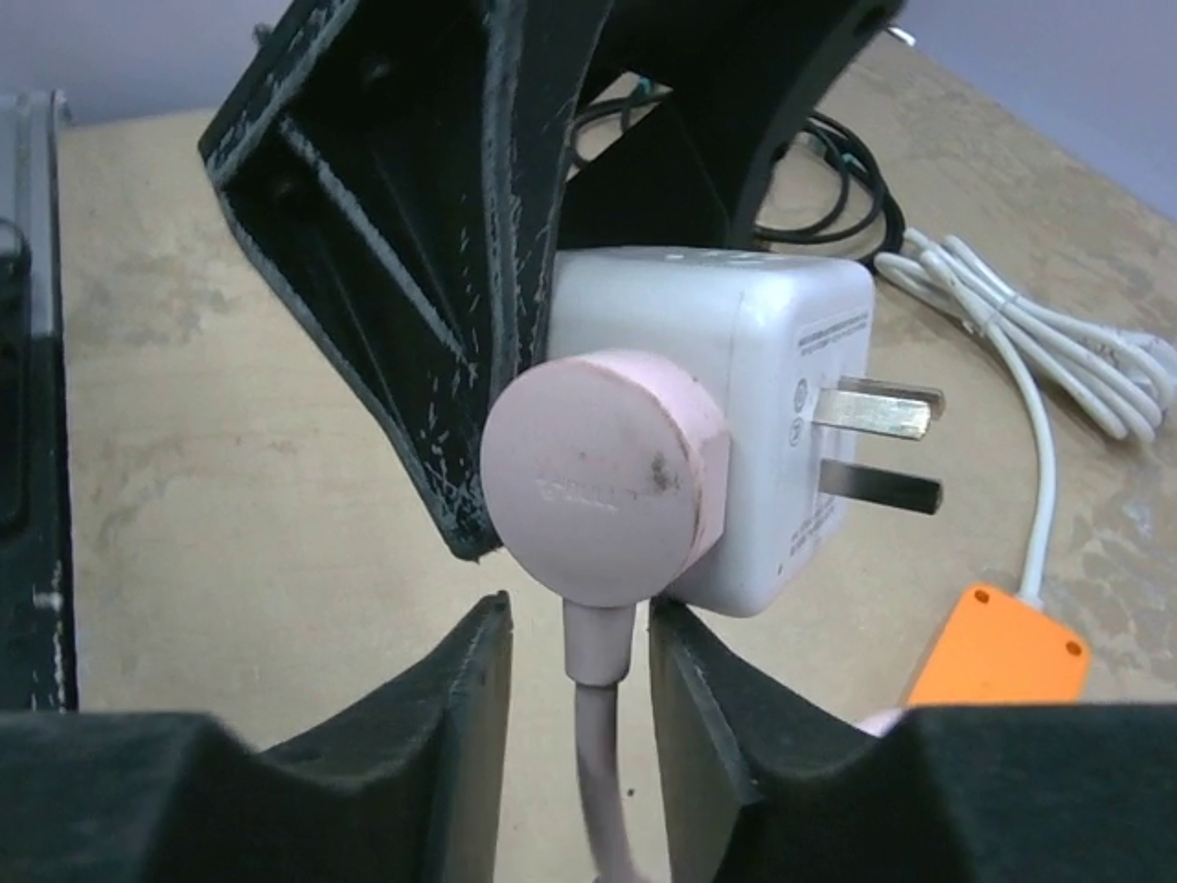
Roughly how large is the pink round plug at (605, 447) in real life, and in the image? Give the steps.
Real size ~ 3.6 cm
Opposite edges: (605, 352), (605, 606)
Size in pixels = 606 - 352 = 254 px
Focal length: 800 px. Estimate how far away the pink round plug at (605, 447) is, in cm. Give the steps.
Distance from the camera = focal length * real size / size in pixels = 800 * 3.6 / 254 = 11.3 cm
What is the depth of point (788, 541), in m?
0.12
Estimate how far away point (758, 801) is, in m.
0.05
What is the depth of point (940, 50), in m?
0.74
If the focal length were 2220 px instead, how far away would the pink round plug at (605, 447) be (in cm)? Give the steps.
Distance from the camera = focal length * real size / size in pixels = 2220 * 3.6 / 254 = 31.5 cm
